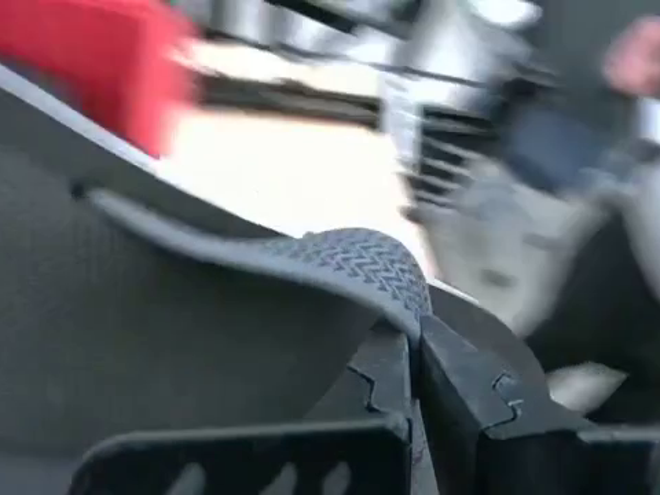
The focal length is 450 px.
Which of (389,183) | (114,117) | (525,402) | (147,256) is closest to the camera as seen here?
(525,402)

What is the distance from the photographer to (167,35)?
0.467m

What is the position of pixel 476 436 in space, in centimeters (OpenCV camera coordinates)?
(2.1, 2.7, 6.1)

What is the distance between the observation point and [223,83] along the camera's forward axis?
729mm

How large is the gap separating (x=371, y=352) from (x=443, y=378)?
0.014 meters

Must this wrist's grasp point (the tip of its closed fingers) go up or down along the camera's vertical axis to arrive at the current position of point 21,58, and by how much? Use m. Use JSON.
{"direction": "up", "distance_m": 0.220}

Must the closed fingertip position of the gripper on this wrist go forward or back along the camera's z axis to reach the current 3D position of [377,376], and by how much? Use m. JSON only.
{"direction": "back", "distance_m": 0.036}

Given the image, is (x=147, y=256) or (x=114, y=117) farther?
(x=114, y=117)

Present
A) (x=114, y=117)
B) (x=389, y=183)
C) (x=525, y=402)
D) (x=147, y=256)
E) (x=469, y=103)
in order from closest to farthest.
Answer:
(x=525, y=402) < (x=147, y=256) < (x=114, y=117) < (x=389, y=183) < (x=469, y=103)

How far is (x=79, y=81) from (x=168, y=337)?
0.498m

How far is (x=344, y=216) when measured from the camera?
2.138 feet

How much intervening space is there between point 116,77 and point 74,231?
18.17 inches

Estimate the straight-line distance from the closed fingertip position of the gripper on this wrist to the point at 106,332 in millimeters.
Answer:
104

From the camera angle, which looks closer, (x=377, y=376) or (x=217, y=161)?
(x=377, y=376)

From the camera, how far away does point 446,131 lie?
0.848m

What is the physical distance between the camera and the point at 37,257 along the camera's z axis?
0.147 metres

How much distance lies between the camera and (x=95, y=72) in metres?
0.529

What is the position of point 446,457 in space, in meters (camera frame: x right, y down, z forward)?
(0.021, 0.037, 0.077)

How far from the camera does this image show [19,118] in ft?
0.461

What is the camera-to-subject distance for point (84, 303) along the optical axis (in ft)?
0.494

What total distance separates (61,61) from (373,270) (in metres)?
0.554

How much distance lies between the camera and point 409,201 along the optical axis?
27.92 inches

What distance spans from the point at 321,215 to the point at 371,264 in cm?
53.5

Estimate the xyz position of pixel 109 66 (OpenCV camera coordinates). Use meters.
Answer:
(-0.246, -0.203, 0.524)

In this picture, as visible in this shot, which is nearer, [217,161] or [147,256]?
[147,256]

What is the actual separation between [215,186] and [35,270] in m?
0.489

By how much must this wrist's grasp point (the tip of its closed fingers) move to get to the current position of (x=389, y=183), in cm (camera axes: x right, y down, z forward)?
(7.8, -12.4, 61.5)
